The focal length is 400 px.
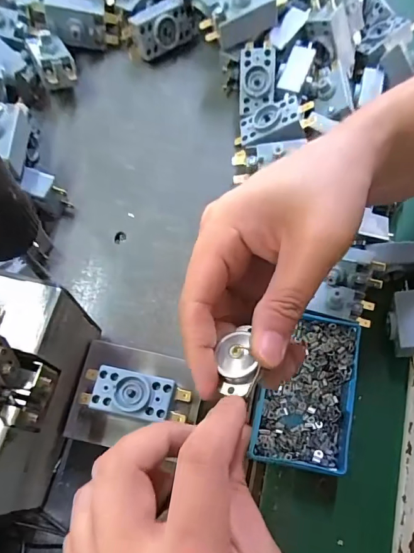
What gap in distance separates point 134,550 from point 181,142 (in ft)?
1.043

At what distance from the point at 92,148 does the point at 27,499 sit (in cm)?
27.3

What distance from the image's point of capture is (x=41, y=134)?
37.6cm

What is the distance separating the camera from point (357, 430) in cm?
28.9

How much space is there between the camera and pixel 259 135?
33.7 centimetres

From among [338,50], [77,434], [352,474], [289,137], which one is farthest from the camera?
[338,50]

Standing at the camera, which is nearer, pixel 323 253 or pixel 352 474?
pixel 323 253

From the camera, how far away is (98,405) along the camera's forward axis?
0.228m

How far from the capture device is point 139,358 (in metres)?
0.262

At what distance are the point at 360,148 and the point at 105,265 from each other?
7.79 inches

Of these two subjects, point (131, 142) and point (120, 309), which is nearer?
point (120, 309)

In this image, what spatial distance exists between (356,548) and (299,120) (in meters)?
0.317

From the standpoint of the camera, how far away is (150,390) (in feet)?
0.759

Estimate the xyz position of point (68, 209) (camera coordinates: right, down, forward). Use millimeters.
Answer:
(-109, -45, 342)

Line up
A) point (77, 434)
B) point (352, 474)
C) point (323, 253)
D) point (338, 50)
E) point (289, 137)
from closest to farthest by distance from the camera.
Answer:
1. point (323, 253)
2. point (77, 434)
3. point (352, 474)
4. point (289, 137)
5. point (338, 50)

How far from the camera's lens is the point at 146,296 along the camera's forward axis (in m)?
0.307

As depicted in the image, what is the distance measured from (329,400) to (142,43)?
0.333 m

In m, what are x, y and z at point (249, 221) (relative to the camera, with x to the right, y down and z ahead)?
(0.019, -0.021, 0.185)

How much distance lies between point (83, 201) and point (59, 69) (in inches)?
4.26

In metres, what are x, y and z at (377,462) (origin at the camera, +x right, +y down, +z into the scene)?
(0.132, 0.144, 0.278)

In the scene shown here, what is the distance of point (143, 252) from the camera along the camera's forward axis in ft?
1.069

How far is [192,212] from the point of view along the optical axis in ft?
1.122

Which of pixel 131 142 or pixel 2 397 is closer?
pixel 2 397
